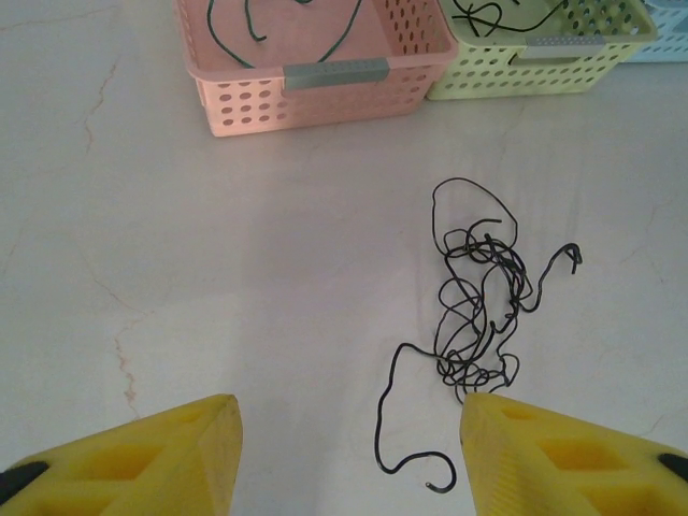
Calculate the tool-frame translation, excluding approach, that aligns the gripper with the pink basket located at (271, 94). left 0.06 m, then up 0.05 m
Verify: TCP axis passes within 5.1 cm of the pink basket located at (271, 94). no
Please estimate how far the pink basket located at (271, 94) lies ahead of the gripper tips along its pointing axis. 0.27 m
